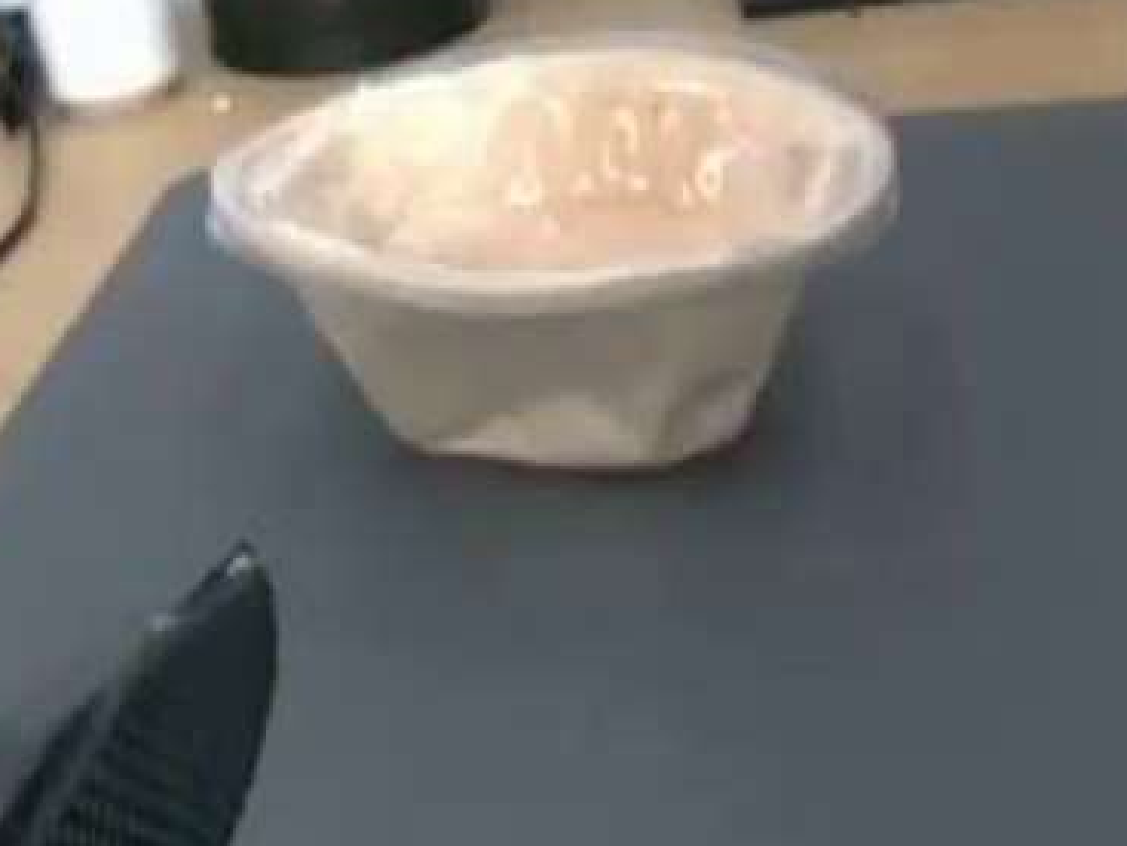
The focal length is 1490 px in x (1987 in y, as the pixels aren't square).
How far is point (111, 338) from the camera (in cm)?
51.8
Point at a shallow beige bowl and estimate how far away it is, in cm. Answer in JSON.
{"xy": [629, 160], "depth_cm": 48.7}
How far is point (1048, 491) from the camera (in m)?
0.419
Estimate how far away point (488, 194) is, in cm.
48.7
